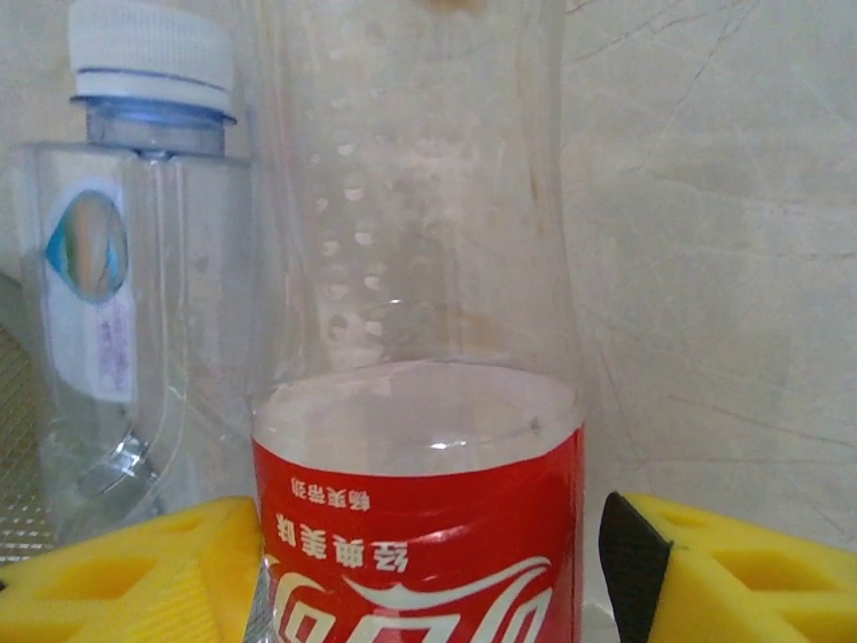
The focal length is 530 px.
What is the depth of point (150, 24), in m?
0.10
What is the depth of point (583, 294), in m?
0.12
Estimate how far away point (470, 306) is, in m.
0.12
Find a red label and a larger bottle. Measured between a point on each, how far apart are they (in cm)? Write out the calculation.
Red label: at (462, 556), depth ≈ 7.5 cm
Larger bottle: at (418, 432), depth ≈ 7.6 cm
Offset across the image ≈ 1.9 cm
Depth offset = 7.6 − 7.5 = 0.1 cm
Total distance = √(offset across the image² + depth offset²) = √(1.9² + 0.1²) = 1.9 cm
